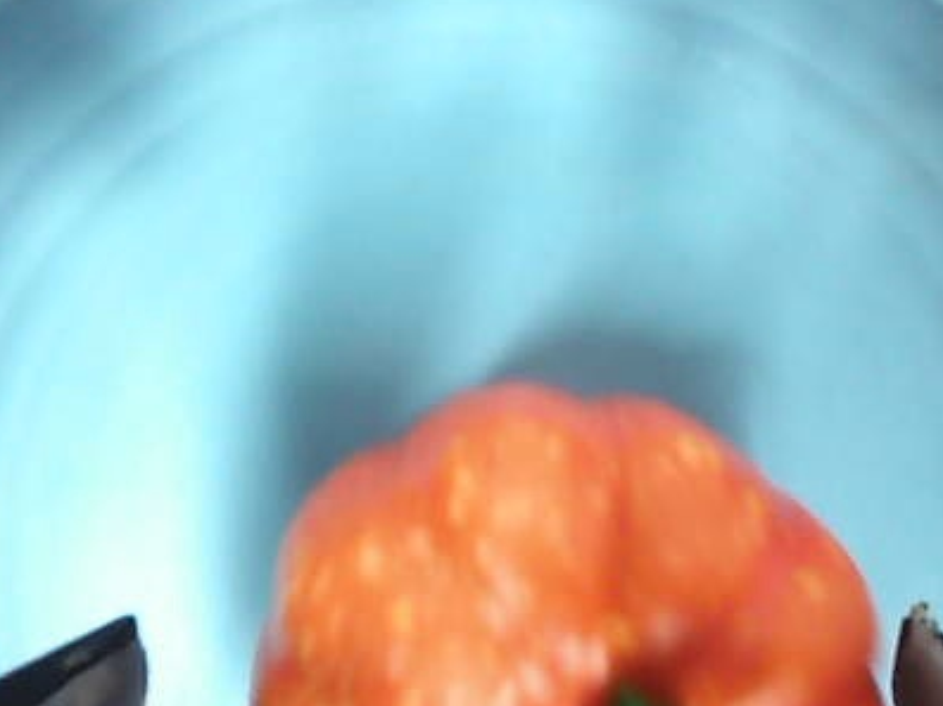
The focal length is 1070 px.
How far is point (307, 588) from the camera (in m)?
0.117
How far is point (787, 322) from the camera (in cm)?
16.8
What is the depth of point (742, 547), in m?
0.117
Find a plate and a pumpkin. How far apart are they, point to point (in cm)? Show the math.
Plate: pixel (457, 158), depth ≈ 16.5 cm
Pumpkin: pixel (564, 681), depth ≈ 11.3 cm
Offset across the image ≈ 7.1 cm
Depth offset = 16.5 - 11.3 = 5.2 cm
Straight-line distance = √(offset across the image² + depth offset²) = √(7.1² + 5.2²) = 8.8 cm
